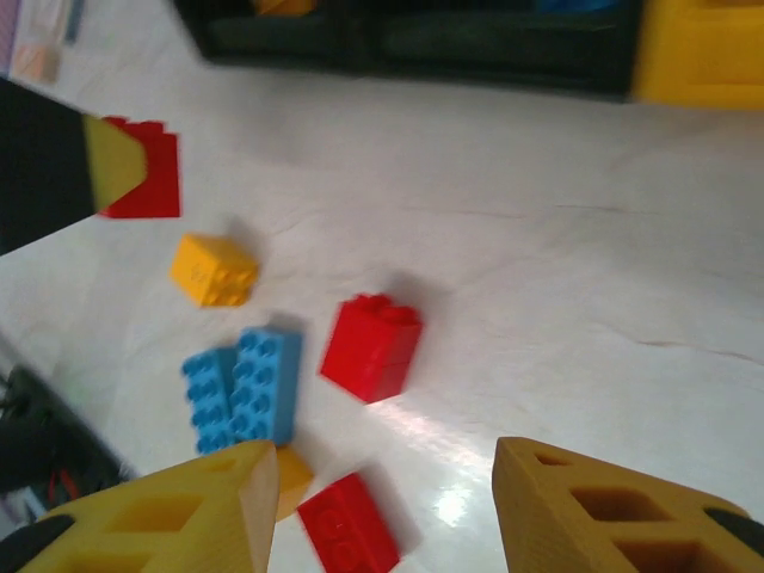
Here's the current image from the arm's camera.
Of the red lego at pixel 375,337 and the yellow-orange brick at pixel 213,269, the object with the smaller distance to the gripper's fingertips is the red lego.
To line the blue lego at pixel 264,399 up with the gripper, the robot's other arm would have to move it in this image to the right.
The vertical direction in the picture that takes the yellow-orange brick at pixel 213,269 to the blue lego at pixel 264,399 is down.
